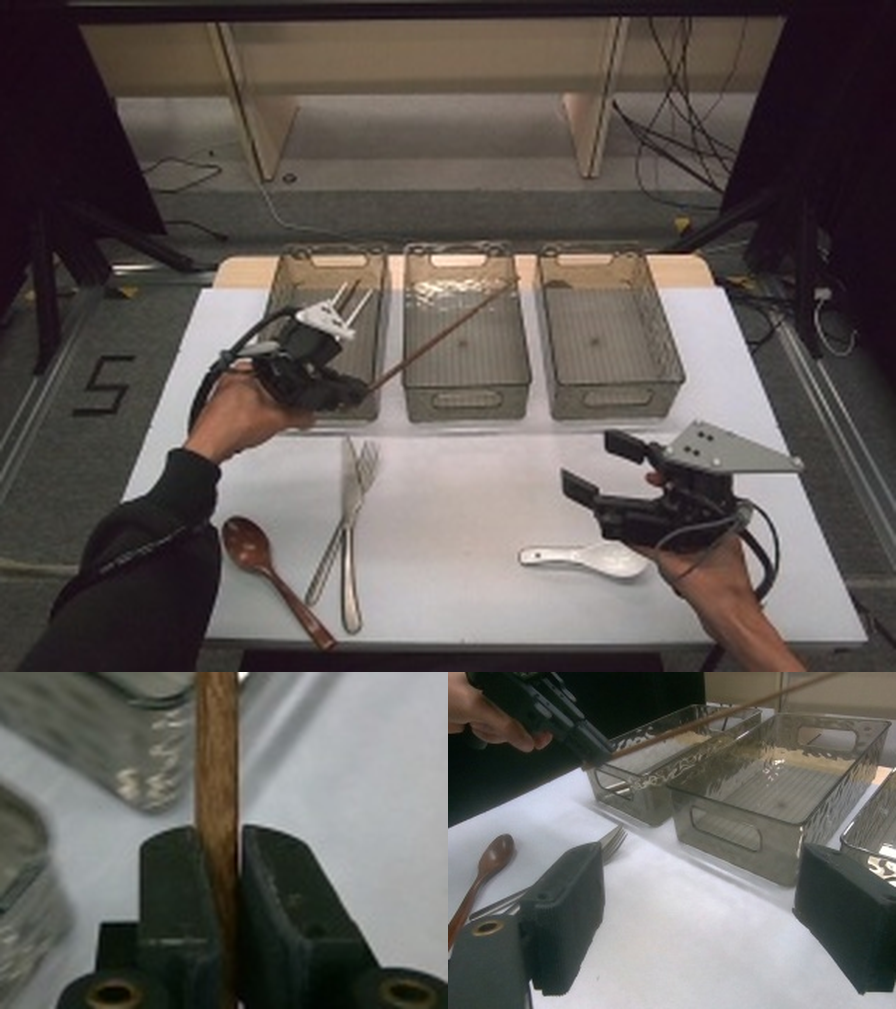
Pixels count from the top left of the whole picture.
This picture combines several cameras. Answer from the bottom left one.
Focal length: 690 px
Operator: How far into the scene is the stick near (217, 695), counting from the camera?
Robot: 93 mm
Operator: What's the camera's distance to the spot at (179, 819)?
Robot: 237 mm
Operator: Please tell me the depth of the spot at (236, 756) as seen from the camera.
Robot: 94 mm
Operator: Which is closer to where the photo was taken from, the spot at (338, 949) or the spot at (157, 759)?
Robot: The spot at (338, 949)
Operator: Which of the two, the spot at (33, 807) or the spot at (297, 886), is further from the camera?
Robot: The spot at (33, 807)
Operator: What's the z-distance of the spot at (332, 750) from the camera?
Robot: 250 mm
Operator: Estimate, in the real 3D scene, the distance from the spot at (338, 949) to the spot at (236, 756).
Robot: 32 mm
